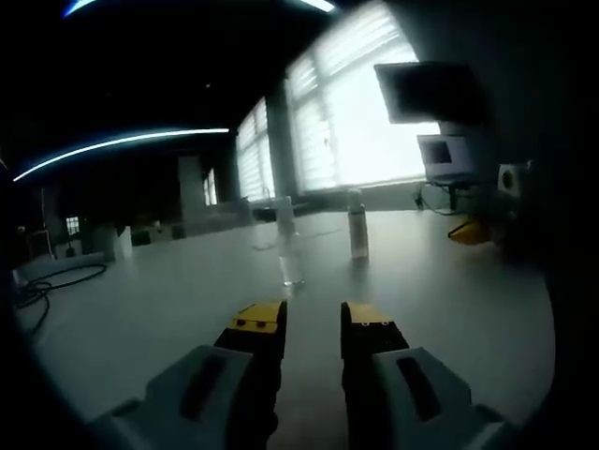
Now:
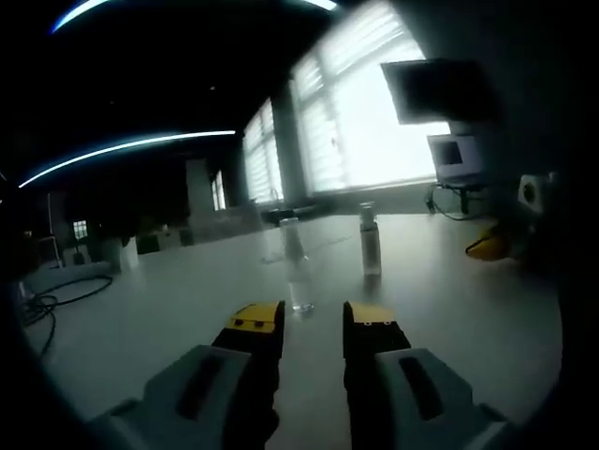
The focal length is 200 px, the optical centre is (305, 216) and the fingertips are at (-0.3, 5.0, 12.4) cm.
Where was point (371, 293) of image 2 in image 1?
[358, 274]
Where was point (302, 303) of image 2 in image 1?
[294, 278]
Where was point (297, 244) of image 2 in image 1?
[289, 222]
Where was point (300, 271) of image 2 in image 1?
[291, 245]
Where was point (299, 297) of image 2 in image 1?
[291, 272]
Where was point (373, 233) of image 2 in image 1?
[361, 217]
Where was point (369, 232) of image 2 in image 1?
[356, 215]
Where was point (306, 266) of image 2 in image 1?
[297, 243]
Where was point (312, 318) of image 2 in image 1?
[303, 291]
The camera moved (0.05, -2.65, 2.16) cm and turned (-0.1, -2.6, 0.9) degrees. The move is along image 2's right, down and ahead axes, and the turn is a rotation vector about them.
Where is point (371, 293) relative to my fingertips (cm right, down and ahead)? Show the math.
Match in image 1: (358, 274)
Lens distortion: too large to triangulate
Depth by eye ≈ 25.9 cm
Right of the camera ≈ 9.4 cm
Down from the camera ≈ 11.0 cm
Offset = (right, down, depth) - fingertips = (9.4, 11.0, 25.9) - (-0.3, 5.0, 12.4) = (9.7, 6.0, 13.5) cm
Between the fingers? no
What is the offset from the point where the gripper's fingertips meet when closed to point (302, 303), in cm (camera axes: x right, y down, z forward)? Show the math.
Match in image 1: (294, 278)
Lens distortion: too large to triangulate
Depth by eye ≈ 24.9 cm
Right of the camera ≈ -0.3 cm
Down from the camera ≈ 11.5 cm
Offset = (right, down, depth) - fingertips = (-0.3, 11.5, 24.9) - (-0.3, 5.0, 12.4) = (0.0, 6.5, 12.5) cm
Between the fingers? no
